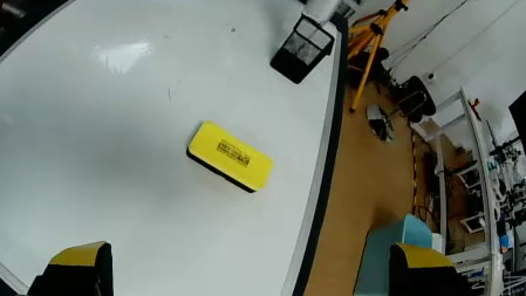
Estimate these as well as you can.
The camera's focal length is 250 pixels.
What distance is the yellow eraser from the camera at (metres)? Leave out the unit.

0.310

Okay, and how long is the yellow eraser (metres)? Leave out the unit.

0.109

